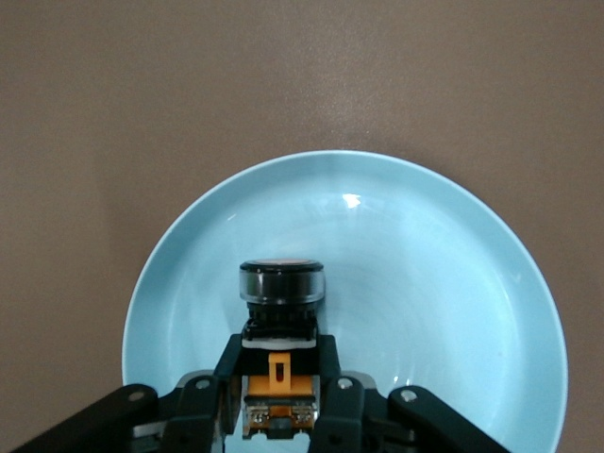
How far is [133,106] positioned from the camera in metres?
0.176

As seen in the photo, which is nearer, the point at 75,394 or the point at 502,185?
the point at 502,185

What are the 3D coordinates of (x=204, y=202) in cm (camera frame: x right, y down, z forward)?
(-4.3, -1.2, 15.6)

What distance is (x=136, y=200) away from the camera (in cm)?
17.7

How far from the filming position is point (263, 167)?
0.505ft

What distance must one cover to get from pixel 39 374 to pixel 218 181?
13.5 cm

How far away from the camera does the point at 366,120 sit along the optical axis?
0.167 meters

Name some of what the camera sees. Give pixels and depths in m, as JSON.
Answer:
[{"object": "light blue plate", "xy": [425, 284], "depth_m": 0.162}, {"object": "orange switch", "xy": [280, 284], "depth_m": 0.141}]

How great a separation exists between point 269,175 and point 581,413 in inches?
6.92

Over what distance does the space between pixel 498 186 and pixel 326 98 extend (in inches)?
3.45

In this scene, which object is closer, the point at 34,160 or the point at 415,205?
the point at 415,205

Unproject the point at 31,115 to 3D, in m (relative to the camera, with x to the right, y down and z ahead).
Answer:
(-0.136, -0.057, 0.181)

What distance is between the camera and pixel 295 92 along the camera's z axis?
16.9 cm

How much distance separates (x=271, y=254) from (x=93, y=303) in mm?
94

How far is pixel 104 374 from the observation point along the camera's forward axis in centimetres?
18.2

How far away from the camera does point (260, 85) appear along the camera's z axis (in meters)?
0.171

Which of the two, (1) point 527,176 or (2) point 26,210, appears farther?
(2) point 26,210

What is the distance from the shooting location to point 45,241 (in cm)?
18.2
